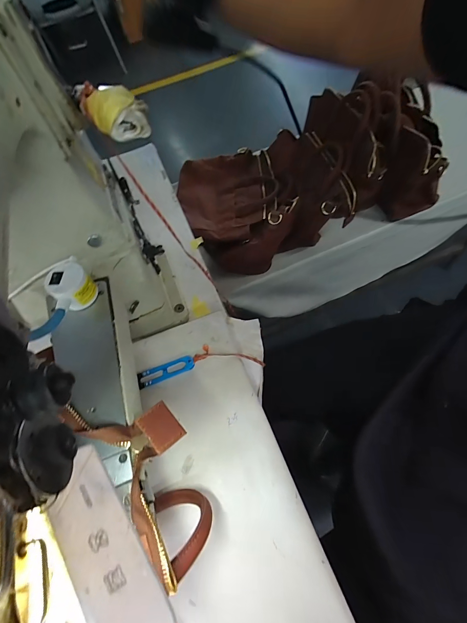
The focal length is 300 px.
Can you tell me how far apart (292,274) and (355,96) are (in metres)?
0.43

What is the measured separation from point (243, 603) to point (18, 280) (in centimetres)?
38.3

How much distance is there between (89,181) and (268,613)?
0.44 meters

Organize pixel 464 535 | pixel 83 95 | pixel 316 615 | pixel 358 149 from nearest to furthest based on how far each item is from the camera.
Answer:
pixel 83 95
pixel 316 615
pixel 464 535
pixel 358 149

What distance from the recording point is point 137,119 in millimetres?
238

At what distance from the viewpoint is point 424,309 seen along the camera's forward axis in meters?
0.55

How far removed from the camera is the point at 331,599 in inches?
10.86

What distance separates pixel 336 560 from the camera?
390 mm

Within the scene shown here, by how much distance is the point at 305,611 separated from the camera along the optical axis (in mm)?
272

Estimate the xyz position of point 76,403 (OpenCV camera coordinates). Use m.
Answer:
(-0.130, 0.076, 0.249)

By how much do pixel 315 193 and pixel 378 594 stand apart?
25.89 inches

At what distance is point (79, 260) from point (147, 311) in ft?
0.36

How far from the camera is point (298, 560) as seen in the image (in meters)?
0.29

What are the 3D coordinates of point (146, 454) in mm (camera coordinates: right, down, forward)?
(-64, 106, 225)

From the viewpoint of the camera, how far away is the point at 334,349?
531 mm

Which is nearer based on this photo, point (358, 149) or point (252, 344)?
point (252, 344)

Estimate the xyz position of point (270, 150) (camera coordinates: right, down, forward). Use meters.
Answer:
(0.093, -0.410, 0.769)

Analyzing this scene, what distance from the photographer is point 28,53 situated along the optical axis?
21.3cm

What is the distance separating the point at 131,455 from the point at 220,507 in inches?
5.96

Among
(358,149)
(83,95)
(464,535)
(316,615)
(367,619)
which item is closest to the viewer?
(83,95)

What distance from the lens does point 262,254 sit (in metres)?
0.69

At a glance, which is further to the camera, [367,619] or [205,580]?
[367,619]

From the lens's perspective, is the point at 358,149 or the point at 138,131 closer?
the point at 138,131
